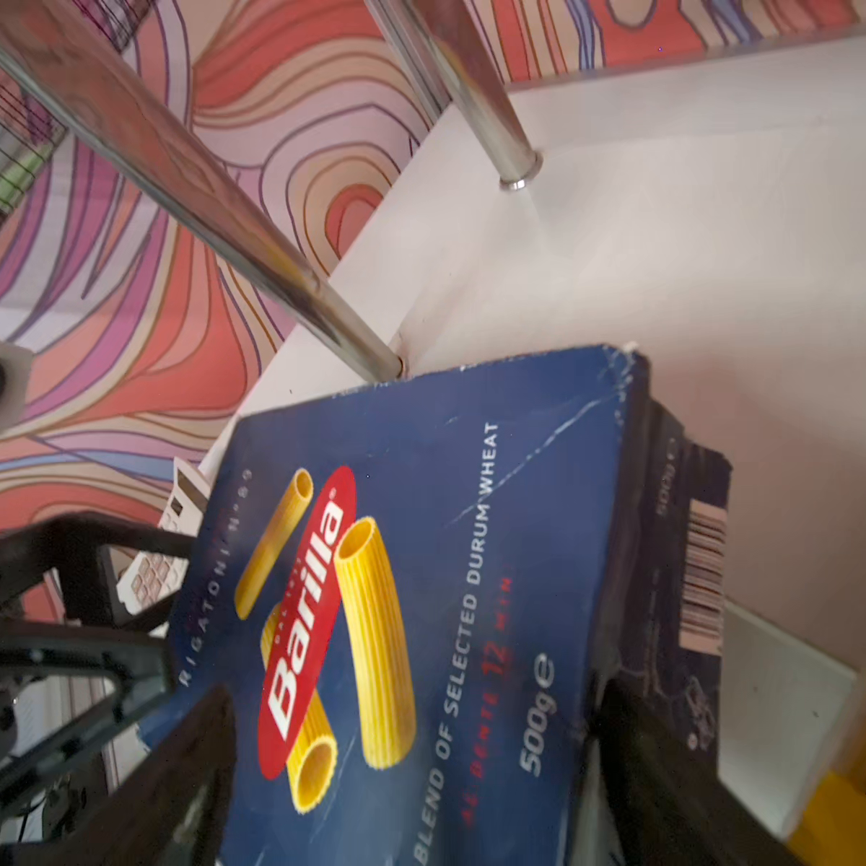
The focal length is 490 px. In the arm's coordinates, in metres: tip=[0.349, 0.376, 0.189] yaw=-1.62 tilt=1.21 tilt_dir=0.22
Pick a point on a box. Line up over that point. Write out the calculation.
Box: pixel (457, 512)
Going straight down, the gripper lands at: (435, 717)
Offset right in the picture ≈ 0.012 m
Offset up in the picture ≈ 0.039 m
Picture right, in the arm's axes = (cos(yaw), sin(yaw)) = (cos(-1.62), sin(-1.62)) = (-0.049, -0.999)
Picture up, in the arm's axes = (-sin(yaw), cos(yaw)) = (0.999, -0.049)
Move = offset right × picture right + offset up × picture up = 0.012 × (-0.049, -0.999) + 0.039 × (0.999, -0.049) = (0.038, -0.014) m
New position = tip + move = (0.349, 0.376) + (0.038, -0.014) = (0.387, 0.362) m
Length of the move = √(0.038² + (-0.014)²) = 0.040 m
Lined up to begin with (within 0.02 m)? 0.040 ≥ 0.02, so no
